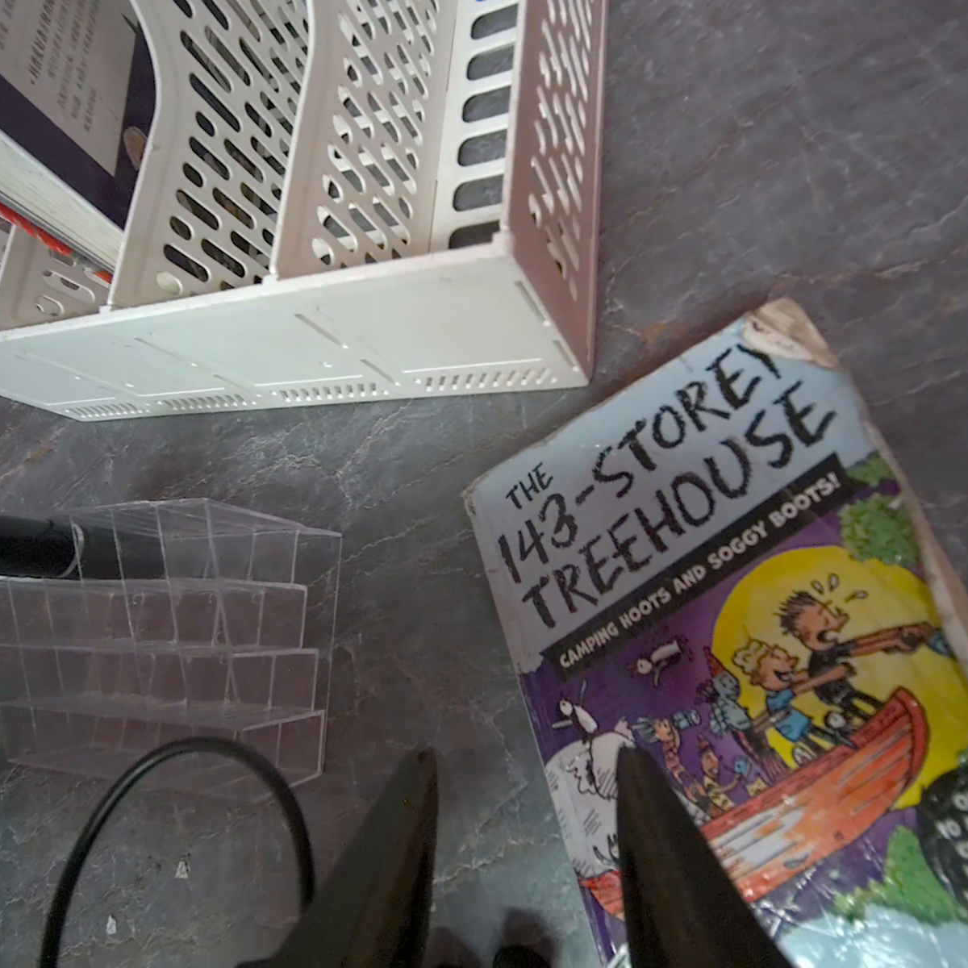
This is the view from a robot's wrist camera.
If the end effector travels 8 cm straight along where it's pointed, does it stop short of the Treehouse book at <800, 670>?
No.
Which direction, left or right, aligns the end effector with the Treehouse book at <800, 670>?
Right.
